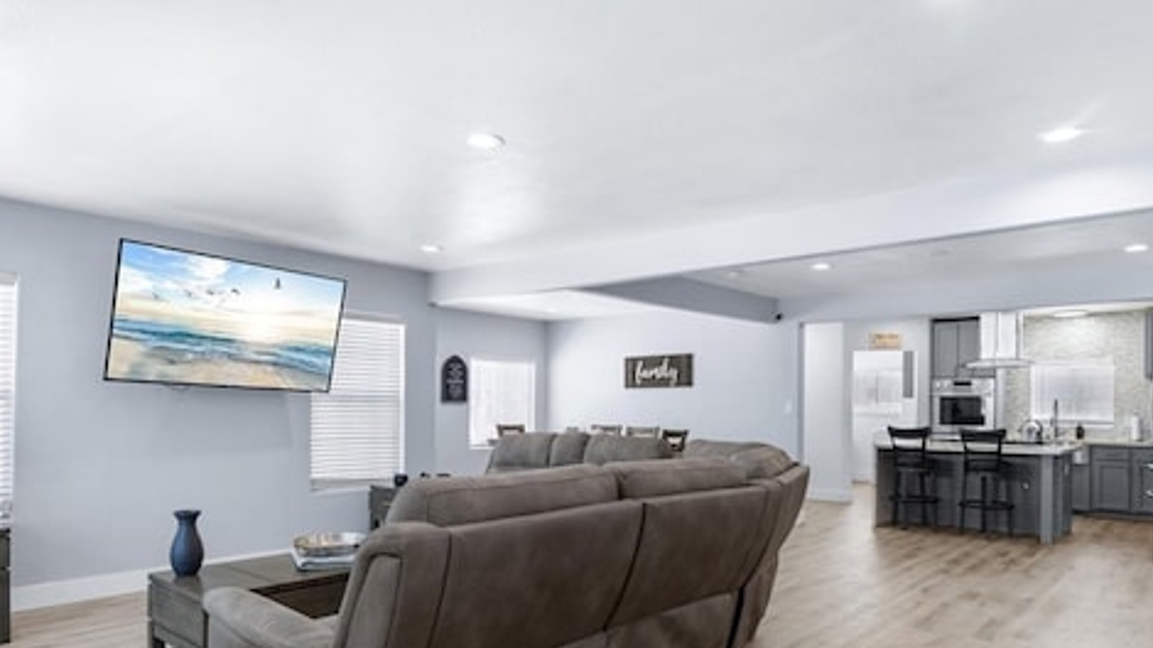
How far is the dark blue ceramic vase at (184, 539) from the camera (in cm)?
369.5
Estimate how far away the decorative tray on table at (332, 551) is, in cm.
390.4
